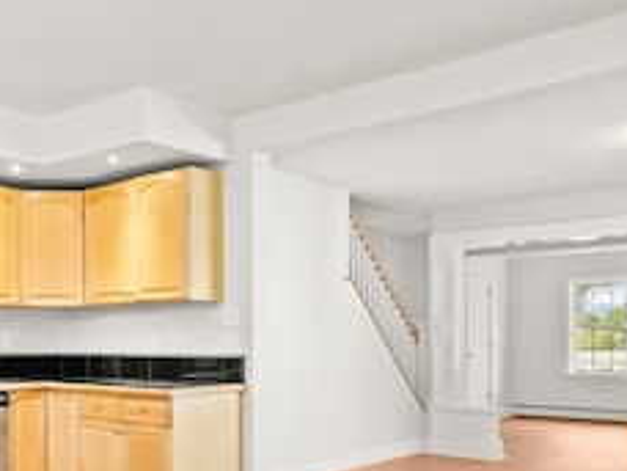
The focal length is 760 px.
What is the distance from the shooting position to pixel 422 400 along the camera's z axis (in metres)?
8.84

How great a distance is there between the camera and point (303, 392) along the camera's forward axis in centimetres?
682

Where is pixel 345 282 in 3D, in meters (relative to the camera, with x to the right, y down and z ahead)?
(0.25, 0.48, 7.53)

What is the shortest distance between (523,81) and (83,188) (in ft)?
10.1

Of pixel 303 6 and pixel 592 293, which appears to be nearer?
pixel 303 6

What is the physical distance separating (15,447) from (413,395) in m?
5.14

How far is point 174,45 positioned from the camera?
3879 mm

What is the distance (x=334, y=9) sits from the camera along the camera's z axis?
3612 millimetres

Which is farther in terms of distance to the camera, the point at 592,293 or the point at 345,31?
the point at 592,293

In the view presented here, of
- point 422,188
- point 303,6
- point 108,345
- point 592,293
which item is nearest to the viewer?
point 303,6

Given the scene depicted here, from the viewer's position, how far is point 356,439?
749cm

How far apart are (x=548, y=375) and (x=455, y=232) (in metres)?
4.56

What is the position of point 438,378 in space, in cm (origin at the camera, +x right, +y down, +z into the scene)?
(131, 161, 859)

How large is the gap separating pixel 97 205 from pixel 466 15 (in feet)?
8.96

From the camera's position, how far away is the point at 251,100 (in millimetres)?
4803

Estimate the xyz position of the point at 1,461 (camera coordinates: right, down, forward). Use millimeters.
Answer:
(-1988, 1436, 4425)

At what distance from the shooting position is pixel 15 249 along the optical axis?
510 cm

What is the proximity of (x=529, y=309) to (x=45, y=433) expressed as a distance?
9275 millimetres

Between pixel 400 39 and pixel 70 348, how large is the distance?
11.1 feet

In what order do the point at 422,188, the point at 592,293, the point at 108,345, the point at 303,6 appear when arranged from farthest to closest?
the point at 592,293
the point at 422,188
the point at 108,345
the point at 303,6

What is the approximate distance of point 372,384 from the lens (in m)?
7.85

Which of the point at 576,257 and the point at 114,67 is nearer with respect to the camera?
the point at 114,67

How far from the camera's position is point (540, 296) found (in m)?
12.5
